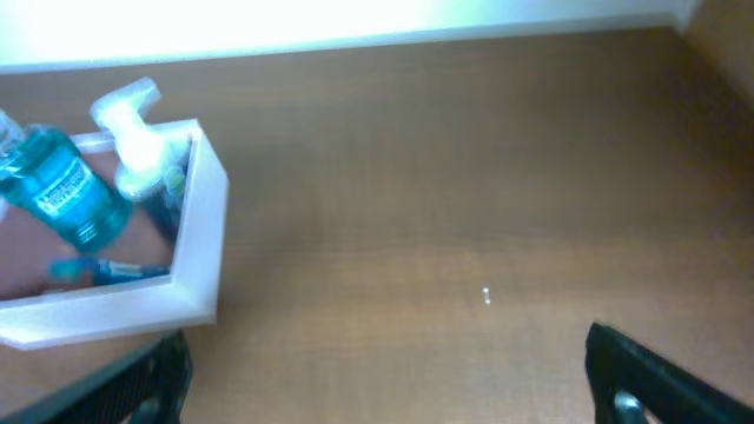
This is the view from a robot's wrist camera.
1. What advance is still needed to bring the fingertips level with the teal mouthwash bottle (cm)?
About 26.8 cm.
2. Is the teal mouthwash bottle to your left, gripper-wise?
Yes.
